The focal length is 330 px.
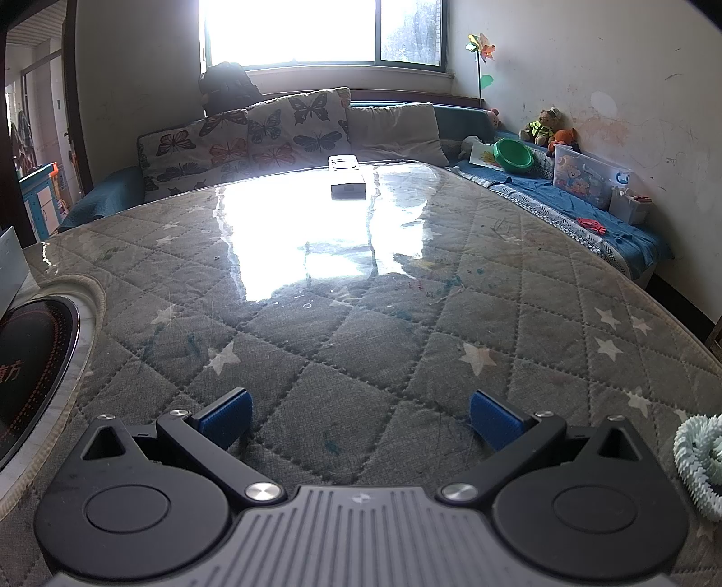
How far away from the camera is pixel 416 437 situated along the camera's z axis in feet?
0.490

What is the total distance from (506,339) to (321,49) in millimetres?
2856

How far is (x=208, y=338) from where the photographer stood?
202mm

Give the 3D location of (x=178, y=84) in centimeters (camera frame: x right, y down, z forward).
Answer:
(-101.4, -127.5, 137.1)

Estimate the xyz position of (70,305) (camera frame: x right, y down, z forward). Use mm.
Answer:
(-272, -7, 230)

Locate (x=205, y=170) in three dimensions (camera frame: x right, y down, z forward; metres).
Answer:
(-0.761, -0.695, 1.438)

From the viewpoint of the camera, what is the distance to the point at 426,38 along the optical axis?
225.0 cm

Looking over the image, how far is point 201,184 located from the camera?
1.431 m

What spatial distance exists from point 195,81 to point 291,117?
64.5 cm

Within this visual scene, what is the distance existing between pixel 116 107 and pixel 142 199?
0.696 m

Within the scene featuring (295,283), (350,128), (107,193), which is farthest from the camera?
(350,128)

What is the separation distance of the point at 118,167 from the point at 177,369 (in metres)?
2.013

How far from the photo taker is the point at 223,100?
56.54 inches

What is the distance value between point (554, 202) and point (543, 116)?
83.0 centimetres

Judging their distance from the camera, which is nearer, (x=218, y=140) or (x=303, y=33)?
(x=218, y=140)

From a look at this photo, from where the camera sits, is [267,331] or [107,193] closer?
[267,331]

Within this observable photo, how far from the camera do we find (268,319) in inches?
8.55

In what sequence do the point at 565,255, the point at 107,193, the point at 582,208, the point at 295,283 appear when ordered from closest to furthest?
the point at 295,283 → the point at 565,255 → the point at 107,193 → the point at 582,208

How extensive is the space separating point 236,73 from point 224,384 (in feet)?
6.339

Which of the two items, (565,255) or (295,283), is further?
(565,255)

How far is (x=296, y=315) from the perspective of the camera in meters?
0.221

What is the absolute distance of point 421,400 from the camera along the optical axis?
0.547 feet

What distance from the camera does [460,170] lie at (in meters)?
1.696
